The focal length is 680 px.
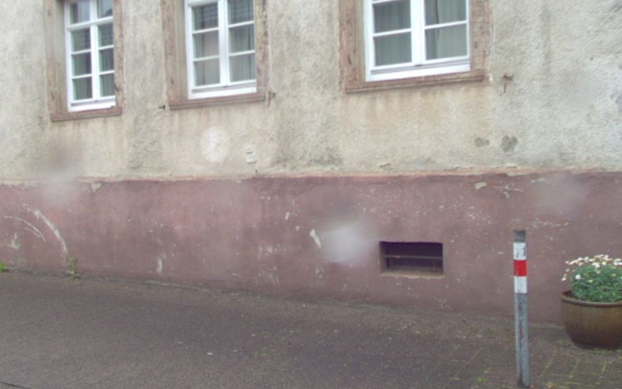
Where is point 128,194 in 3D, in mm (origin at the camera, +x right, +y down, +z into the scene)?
(-2107, -2, 7671)

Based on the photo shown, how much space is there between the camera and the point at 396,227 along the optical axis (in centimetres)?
619

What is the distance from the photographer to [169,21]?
292 inches

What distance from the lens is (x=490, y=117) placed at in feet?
19.2

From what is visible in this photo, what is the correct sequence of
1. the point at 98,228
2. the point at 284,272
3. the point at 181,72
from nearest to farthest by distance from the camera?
the point at 284,272
the point at 181,72
the point at 98,228

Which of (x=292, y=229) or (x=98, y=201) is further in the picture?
(x=98, y=201)

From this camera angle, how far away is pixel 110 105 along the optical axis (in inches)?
318

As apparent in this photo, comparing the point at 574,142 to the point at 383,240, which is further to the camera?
the point at 383,240

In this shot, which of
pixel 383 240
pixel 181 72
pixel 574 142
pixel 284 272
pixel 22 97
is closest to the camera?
pixel 574 142

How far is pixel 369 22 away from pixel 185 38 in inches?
85.0

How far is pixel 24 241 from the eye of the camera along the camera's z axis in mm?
8657

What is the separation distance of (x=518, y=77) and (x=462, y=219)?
1.21m

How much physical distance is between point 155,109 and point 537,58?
3.98m

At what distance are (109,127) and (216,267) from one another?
7.02 ft

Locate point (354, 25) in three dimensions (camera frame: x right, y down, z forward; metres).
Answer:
(0.38, -1.50, 6.32)

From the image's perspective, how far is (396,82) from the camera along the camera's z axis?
20.3 feet

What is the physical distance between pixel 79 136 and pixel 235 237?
8.45 ft

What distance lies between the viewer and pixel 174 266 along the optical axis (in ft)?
24.6

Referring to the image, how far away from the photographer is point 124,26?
25.1 ft

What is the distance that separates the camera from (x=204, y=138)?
7.18 m

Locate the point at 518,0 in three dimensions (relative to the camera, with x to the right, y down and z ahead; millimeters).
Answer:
(1642, -1524, 5708)

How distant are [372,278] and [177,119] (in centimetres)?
274
